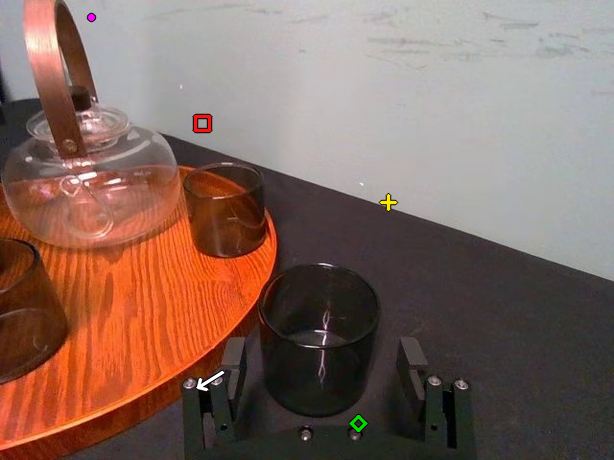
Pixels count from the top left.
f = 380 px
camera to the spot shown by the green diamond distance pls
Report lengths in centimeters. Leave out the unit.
20.3

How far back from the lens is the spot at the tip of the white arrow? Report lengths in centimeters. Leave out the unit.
15.0

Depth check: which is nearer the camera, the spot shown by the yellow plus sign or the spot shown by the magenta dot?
spot shown by the yellow plus sign

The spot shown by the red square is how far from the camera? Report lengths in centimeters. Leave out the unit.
52.5

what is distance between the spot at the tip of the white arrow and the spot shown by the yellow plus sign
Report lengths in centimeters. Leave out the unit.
30.8

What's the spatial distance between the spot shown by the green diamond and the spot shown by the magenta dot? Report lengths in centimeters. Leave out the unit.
66.1

